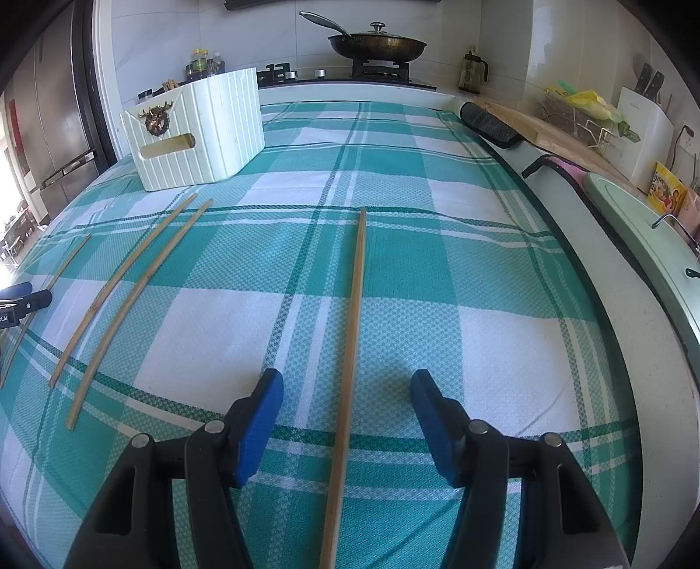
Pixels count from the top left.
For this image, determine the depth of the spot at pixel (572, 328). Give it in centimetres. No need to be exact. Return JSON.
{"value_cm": 13}
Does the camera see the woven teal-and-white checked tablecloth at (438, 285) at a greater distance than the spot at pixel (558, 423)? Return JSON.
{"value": true}
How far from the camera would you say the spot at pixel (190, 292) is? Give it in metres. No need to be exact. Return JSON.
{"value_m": 0.16}
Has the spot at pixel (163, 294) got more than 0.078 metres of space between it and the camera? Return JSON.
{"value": true}
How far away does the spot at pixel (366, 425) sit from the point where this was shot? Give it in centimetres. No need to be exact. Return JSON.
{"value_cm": 11}
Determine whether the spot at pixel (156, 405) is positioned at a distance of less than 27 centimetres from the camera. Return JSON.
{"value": true}
